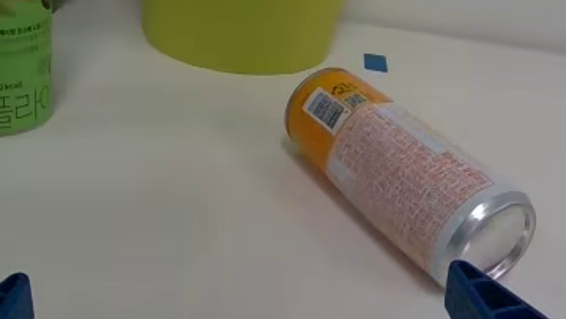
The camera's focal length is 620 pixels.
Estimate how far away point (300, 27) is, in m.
0.456
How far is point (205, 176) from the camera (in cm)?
33.1
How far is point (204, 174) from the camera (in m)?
0.333
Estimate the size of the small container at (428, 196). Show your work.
Actual size: about 13.8 cm
Edge pixels: (289, 102), (514, 261)
Size in pixels = sqrt((514 - 289)^2 + (261 - 102)^2) = 276 px
